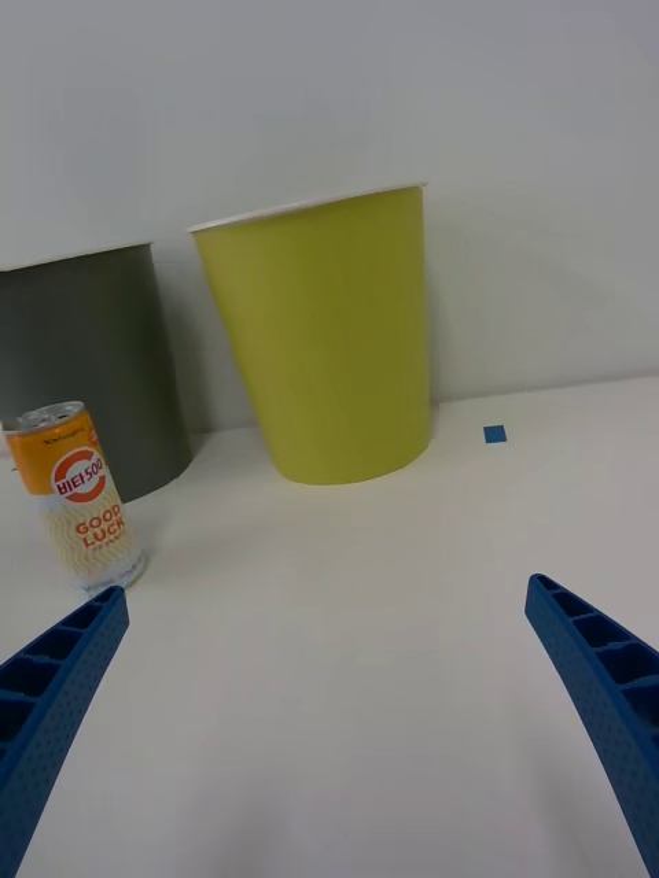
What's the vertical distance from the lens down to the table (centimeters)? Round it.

22 centimeters

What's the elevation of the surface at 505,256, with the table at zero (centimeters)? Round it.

15 centimeters

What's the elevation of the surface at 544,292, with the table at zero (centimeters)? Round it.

11 centimeters

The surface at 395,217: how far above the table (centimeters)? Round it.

21 centimeters

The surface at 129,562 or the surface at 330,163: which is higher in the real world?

the surface at 330,163

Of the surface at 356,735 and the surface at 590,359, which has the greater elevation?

the surface at 590,359

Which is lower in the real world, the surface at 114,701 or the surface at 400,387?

the surface at 114,701

